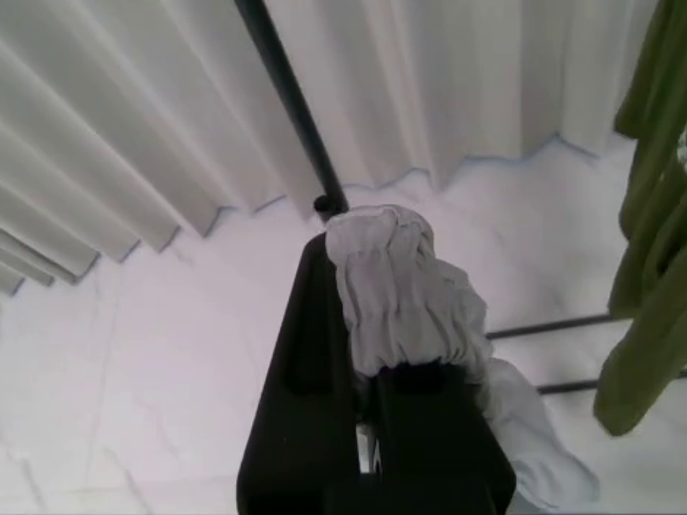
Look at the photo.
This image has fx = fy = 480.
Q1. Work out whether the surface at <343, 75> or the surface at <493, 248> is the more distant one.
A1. the surface at <493, 248>

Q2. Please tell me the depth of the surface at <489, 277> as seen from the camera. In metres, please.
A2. 1.27 m

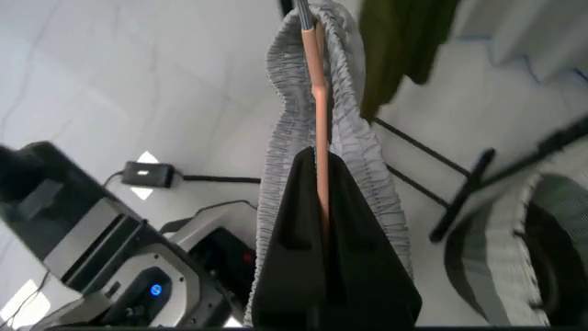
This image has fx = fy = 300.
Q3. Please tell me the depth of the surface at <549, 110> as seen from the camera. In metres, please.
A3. 1.13 m

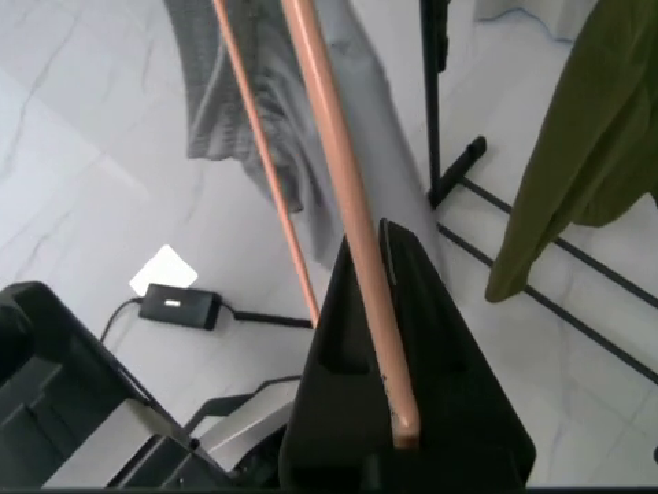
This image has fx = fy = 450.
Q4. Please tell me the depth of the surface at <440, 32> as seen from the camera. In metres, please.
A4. 0.69 m

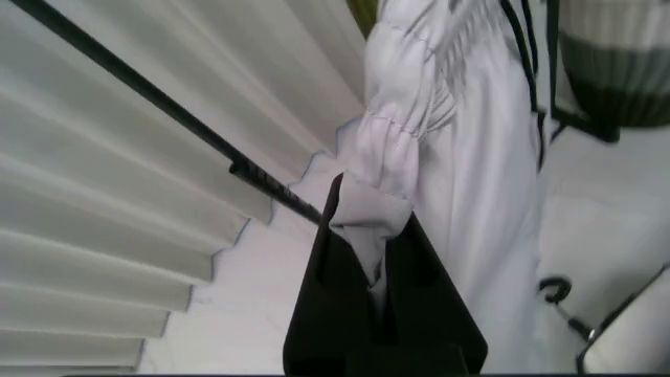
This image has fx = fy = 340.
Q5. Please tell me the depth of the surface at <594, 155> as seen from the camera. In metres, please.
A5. 1.00 m

